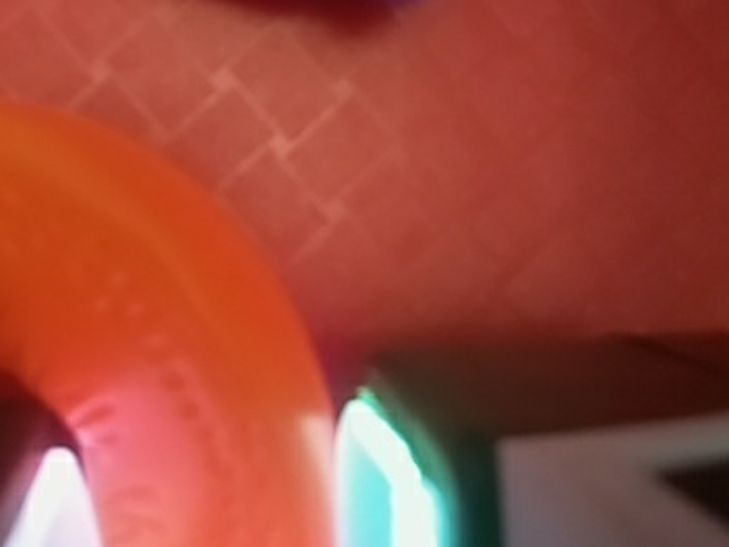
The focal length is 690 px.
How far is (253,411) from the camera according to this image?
0.183 ft

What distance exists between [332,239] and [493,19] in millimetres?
27

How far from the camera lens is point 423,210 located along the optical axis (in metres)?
0.070

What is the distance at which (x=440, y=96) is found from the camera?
6.9cm

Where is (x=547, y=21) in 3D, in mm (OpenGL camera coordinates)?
(19, 26, -72)

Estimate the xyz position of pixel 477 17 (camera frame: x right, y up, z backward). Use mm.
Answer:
(12, 25, -69)

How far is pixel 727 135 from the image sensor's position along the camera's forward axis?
8.0cm

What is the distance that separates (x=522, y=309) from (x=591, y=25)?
3.0 centimetres

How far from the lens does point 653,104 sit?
0.077m

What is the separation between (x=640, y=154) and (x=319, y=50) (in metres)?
0.036

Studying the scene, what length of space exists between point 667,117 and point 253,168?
4.5cm

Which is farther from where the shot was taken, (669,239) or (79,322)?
(669,239)

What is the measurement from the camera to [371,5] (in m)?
0.065

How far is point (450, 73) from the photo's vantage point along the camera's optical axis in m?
0.069

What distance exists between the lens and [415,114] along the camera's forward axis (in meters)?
0.068

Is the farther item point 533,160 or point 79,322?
point 533,160

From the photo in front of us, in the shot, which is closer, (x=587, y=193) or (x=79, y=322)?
(x=79, y=322)

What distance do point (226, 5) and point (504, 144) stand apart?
0.101 ft

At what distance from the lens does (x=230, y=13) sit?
6.1 centimetres

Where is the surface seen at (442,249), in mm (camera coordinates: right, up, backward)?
(8, 2, -71)
